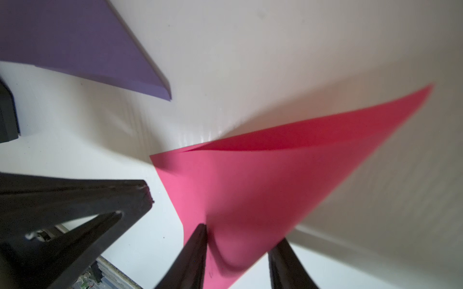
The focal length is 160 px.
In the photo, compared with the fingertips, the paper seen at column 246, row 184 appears higher.
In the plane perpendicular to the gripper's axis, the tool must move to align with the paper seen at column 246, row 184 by 5 mm to the right and 35 mm up.
